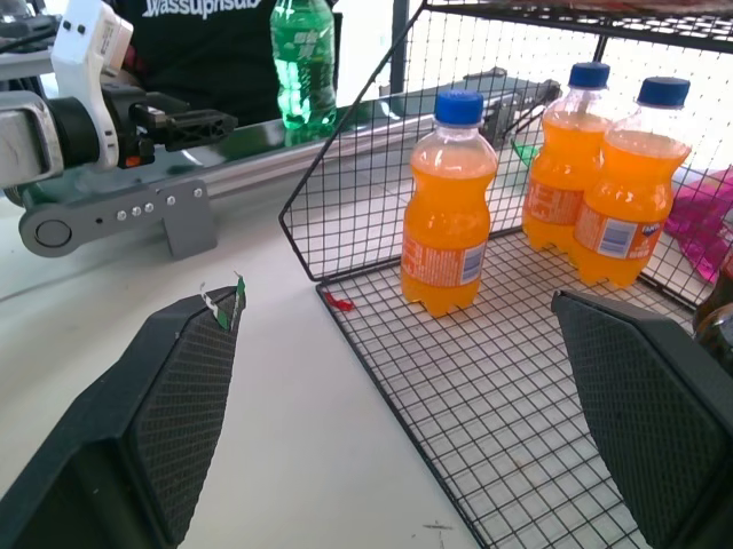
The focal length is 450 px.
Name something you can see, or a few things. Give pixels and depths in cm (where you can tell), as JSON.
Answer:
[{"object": "wire basket", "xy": [481, 388]}, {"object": "green soda bottle", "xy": [304, 63], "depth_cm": 45.8}, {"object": "white table", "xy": [286, 458], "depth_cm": 24.6}, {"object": "conveyor", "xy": [246, 154]}]

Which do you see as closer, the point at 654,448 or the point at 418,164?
the point at 654,448

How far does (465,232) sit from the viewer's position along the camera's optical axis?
293 mm

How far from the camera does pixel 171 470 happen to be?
65 millimetres

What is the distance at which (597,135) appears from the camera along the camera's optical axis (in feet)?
1.118

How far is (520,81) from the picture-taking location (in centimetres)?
64.0

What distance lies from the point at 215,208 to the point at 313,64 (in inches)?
7.18

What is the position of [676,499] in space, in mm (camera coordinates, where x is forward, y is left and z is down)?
(63, -44, 32)

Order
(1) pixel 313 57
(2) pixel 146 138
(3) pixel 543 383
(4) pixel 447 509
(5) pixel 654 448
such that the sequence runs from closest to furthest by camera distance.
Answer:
(5) pixel 654 448 < (4) pixel 447 509 < (3) pixel 543 383 < (2) pixel 146 138 < (1) pixel 313 57

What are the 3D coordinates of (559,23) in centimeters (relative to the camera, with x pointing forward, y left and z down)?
(21.3, -9.4, -12.0)

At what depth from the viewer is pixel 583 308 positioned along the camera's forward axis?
8.8 cm

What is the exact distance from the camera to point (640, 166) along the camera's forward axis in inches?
11.92

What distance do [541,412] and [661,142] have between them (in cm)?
19.3

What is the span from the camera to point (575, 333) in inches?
3.62

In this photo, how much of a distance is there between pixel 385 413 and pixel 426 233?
0.118 meters

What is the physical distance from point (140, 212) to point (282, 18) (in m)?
0.240

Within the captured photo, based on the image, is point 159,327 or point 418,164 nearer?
point 159,327

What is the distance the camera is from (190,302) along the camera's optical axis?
81mm
